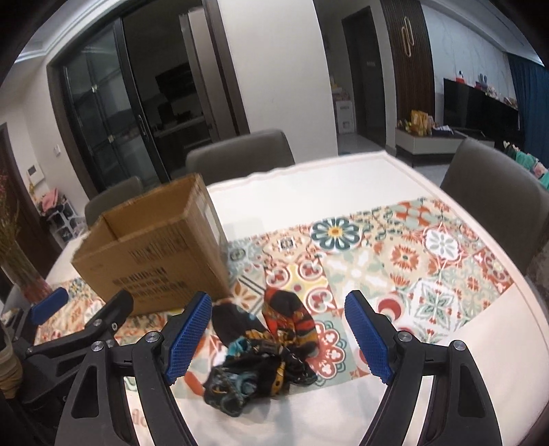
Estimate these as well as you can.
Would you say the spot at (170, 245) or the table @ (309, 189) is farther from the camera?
The farther one is the table @ (309, 189).
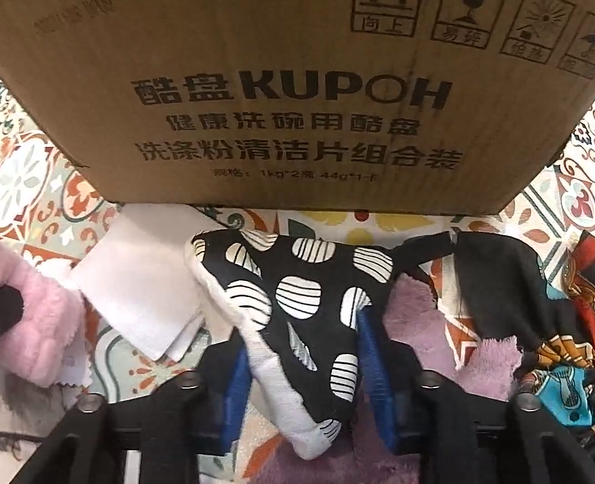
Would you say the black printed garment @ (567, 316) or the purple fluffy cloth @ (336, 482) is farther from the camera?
The farther one is the black printed garment.
